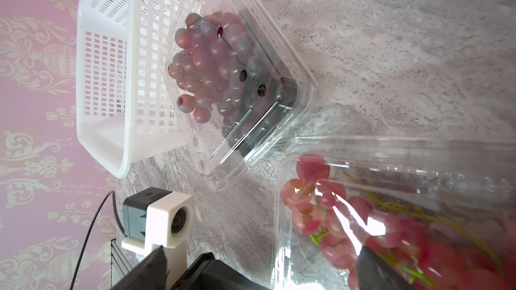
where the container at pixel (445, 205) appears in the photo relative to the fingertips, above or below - Above.
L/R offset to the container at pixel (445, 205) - Right by 11.8cm.
